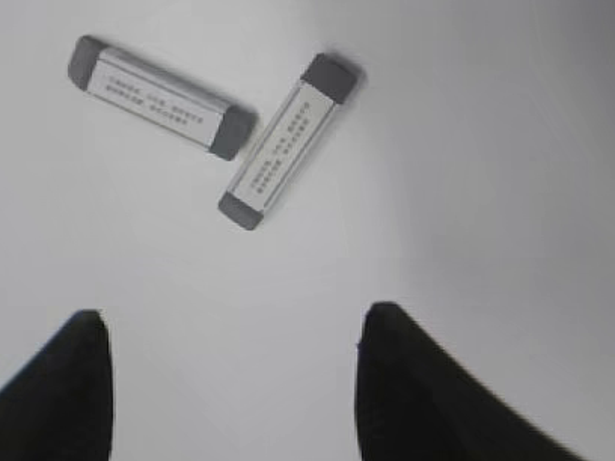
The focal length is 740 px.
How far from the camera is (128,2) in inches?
9.11

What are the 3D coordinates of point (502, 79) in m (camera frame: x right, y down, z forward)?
(0.058, -0.046, 0.228)

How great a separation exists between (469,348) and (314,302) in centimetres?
5.4

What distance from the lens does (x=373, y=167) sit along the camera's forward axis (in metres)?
0.241

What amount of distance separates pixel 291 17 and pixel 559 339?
0.137 m

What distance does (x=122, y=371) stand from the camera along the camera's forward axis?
0.906 feet

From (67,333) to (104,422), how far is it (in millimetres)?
17

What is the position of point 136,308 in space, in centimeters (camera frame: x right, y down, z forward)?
(-6.2, 2.8, 26.7)

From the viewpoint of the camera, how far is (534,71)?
227 millimetres

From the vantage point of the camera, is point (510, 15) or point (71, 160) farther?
point (71, 160)

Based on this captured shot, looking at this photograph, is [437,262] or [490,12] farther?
[437,262]

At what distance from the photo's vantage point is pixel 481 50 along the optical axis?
226 mm

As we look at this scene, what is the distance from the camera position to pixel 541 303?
25.0 centimetres

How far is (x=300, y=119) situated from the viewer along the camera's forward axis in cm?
22.8

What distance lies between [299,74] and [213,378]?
0.381 feet

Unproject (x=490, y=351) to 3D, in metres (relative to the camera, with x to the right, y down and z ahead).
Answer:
(0.061, 0.041, 0.258)

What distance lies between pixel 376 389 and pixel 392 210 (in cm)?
14.1

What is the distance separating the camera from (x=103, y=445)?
0.113 m

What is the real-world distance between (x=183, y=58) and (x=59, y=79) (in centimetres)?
4.4

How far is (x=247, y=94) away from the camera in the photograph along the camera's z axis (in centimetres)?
23.7
